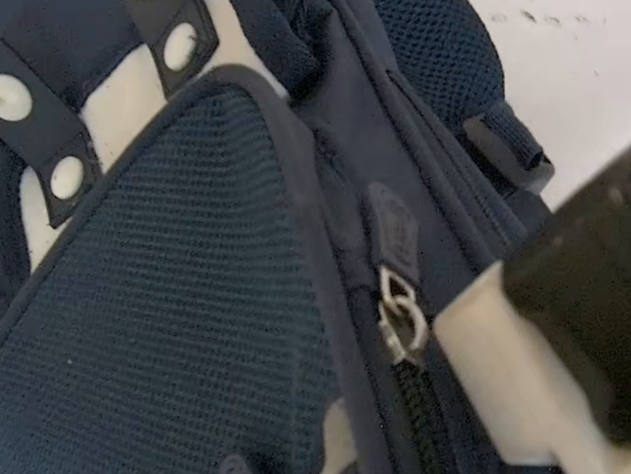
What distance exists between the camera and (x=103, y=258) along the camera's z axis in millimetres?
168

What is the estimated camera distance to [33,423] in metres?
0.170

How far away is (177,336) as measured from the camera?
15.0 cm

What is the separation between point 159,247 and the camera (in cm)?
15.7

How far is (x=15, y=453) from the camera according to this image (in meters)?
0.171

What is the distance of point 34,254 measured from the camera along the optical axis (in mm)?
203

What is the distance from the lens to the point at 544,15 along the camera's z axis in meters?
0.354

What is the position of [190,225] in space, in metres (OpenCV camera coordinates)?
(-0.028, -0.001, 0.151)

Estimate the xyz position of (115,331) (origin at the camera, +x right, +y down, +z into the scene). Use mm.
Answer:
(-49, 23, 161)

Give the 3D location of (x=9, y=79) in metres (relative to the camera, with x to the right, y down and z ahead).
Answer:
(-0.092, -0.043, 0.214)

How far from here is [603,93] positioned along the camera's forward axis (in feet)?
1.119

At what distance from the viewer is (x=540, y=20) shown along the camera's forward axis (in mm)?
353
